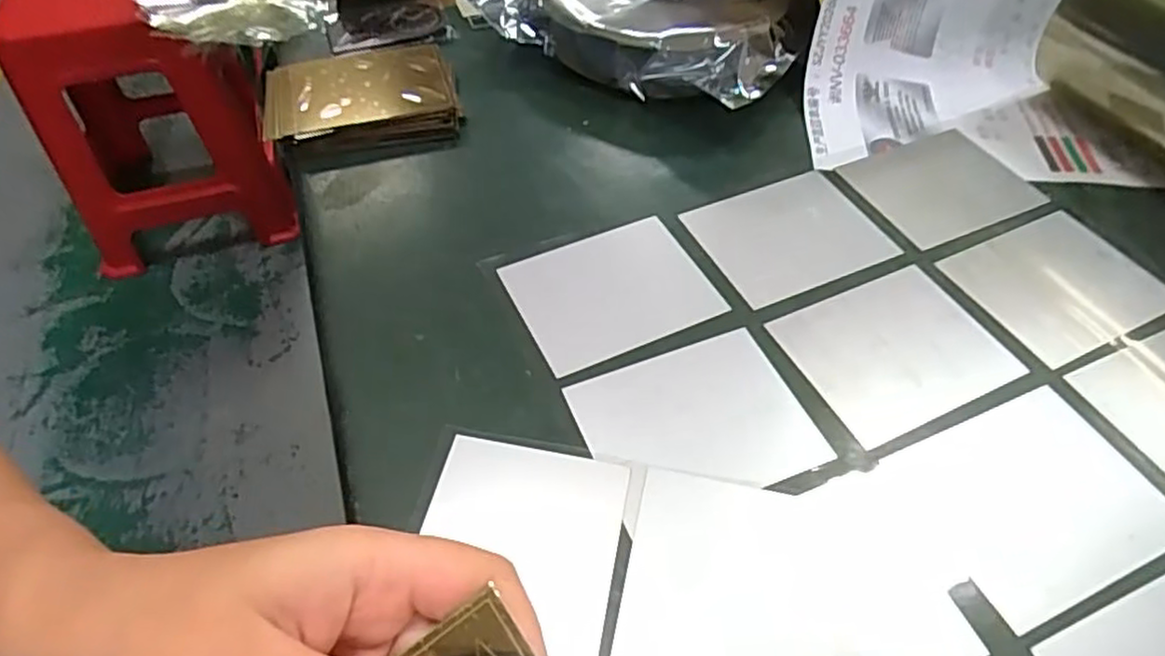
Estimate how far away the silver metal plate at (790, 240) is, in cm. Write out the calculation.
Edge pixels: (679, 216), (901, 253)
Actual size ≈ 12.8 cm
Apparent size = √((901 − 679)² + (253 − 216)²) = 225 px
Focal length ≈ 690 px
Depth = focal length × actual size ÷ apparent size = 690 × 12.8 ÷ 225 = 39.3 cm
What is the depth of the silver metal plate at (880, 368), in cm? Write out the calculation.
Edge pixels: (766, 325), (1026, 371)
Actual size ≈ 13.0 cm
Apparent size = √((1026 − 766)² + (371 − 325)²) = 264 px
Depth = focal length × actual size ÷ apparent size = 690 × 13.0 ÷ 264 = 34.0 cm
